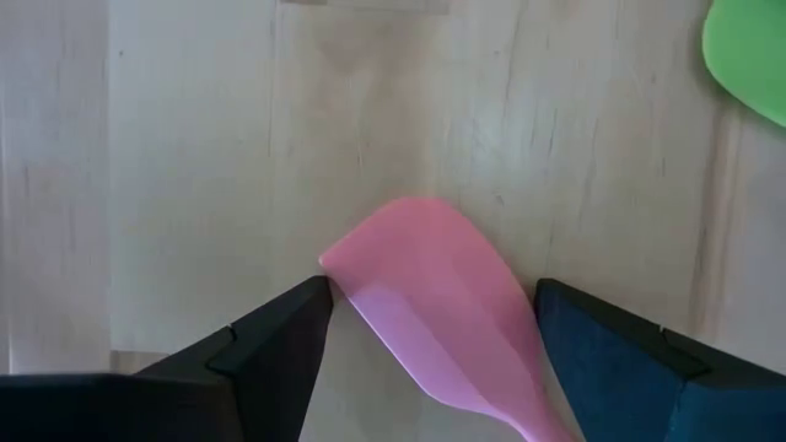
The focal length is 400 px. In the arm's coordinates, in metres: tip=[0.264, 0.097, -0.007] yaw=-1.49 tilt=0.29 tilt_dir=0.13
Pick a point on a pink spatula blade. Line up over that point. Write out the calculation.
Pink spatula blade: at (437, 306)
Going straight down, the gripper lands at: (433, 293)
Offset right in the picture ≈ 0.001 m
Offset up in the picture ≈ 0.000 m
Picture right, in the arm's axes = (cos(yaw), sin(yaw)) = (cos(-1.49), sin(-1.49)) = (0.081, -0.997)
Picture up, in the arm's axes = (-sin(yaw), cos(yaw)) = (0.997, 0.081)
Move = offset right × picture right + offset up × picture up = 0.001 × (0.081, -0.997) + 0.000 × (0.997, 0.081) = (0.000, -0.001) m
New position = tip + move = (0.264, 0.097) + (0.000, -0.001) = (0.264, 0.096) m
Distance to move = √(0.000² + (-0.001)²) = 0.001 m
Already lined up (within 0.02 m)? 0.001 < 0.02, so yes
